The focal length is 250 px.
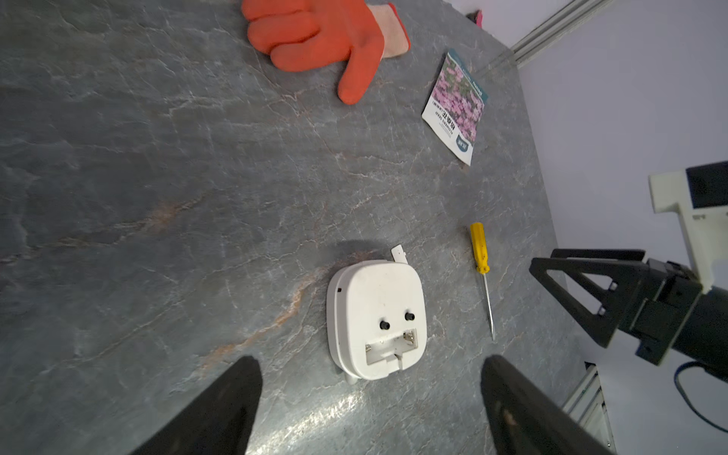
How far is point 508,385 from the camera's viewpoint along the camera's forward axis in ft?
0.25

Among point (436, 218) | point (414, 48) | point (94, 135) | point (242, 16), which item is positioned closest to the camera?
point (94, 135)

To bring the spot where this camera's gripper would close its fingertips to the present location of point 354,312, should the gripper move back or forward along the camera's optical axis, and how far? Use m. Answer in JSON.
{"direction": "forward", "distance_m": 0.110}

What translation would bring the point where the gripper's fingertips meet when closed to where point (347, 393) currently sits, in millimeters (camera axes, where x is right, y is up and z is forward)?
(-18, -93, 136)

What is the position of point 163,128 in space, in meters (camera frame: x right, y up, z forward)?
(-0.150, 0.066, 0.188)

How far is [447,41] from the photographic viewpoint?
1.462 feet

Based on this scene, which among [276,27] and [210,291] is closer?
[210,291]

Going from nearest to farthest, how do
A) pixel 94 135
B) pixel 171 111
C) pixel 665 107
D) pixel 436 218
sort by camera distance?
pixel 94 135, pixel 171 111, pixel 436 218, pixel 665 107

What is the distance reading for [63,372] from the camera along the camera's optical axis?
0.14m

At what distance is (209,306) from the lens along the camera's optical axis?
18.5 cm

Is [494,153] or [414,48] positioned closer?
[414,48]

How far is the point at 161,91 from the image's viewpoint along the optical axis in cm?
19.1

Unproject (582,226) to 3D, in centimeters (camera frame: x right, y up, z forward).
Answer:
(46.0, -0.4, 54.7)

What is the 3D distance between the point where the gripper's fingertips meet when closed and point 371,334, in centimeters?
12.1

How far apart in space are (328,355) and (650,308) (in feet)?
0.81

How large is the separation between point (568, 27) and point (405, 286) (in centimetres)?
70.8

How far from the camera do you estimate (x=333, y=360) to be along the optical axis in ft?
0.75

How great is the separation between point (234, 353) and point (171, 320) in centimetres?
4.7

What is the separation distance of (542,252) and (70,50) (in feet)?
2.20

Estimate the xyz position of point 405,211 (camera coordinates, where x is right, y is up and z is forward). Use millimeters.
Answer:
(47, 16, 313)

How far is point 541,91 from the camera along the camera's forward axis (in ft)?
2.00

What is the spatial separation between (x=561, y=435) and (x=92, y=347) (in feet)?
0.74

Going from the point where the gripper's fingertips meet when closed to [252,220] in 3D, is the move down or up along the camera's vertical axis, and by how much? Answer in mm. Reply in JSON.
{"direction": "up", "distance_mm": 53}

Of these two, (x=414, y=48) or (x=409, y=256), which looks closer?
(x=409, y=256)

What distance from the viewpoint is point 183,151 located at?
0.19 metres

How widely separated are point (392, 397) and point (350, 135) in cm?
26.1

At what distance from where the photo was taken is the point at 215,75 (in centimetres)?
21.5
